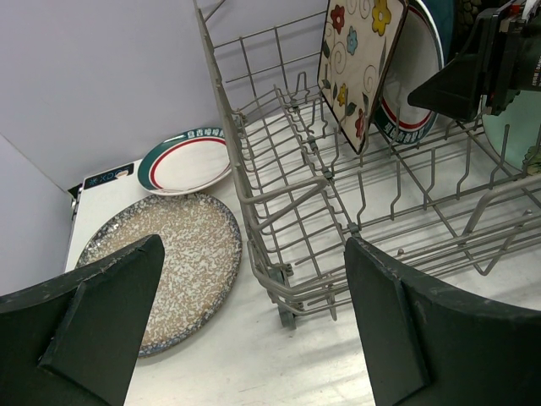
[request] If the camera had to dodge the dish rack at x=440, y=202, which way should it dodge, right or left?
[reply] left
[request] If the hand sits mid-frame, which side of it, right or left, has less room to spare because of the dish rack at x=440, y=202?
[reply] right
